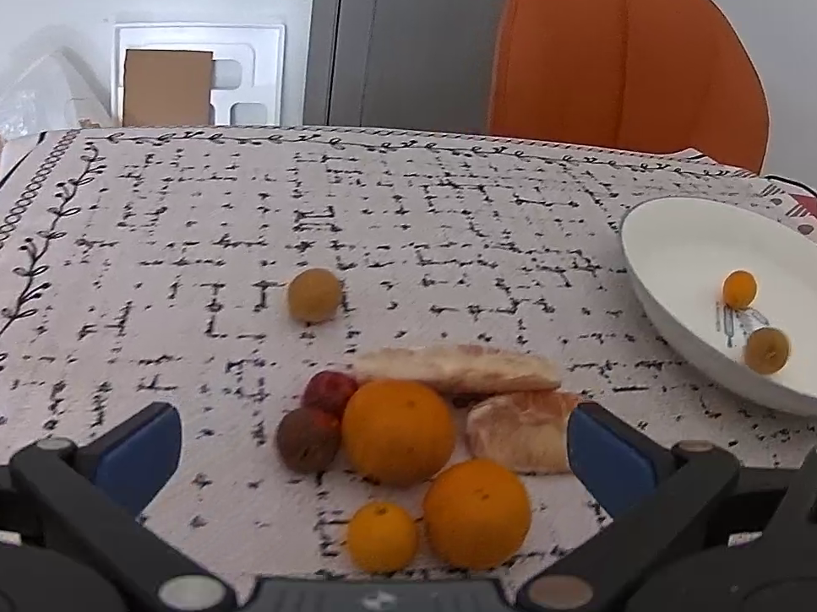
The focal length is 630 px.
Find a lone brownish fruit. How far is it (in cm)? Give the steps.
Pixel: (315, 295)
Opposite edges: (286, 296), (344, 296)
Size in the image = 344 - 286 = 58 px
Actual size ≈ 2.7 cm
Distance = focal length · actual size / size in the image = 630 · 2.7 / 58 = 29.3 cm
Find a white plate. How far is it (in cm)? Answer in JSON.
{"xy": [680, 256], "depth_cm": 37.9}
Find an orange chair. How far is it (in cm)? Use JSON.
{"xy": [628, 59], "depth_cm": 81.3}
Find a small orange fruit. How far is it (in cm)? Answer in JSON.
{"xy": [740, 288], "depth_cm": 34.4}
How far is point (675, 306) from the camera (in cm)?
34.6
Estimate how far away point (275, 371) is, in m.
0.270
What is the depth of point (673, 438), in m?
0.265
